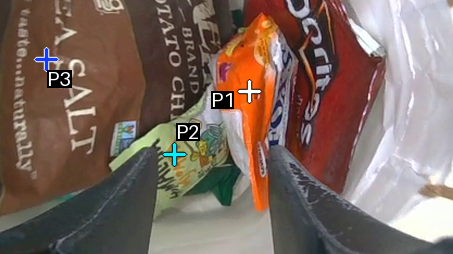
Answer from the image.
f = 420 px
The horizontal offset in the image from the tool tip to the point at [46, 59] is 104 mm to the left.
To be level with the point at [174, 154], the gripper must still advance 89 mm.
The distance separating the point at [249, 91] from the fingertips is 133 mm.
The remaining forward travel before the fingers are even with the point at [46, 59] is 99 mm.
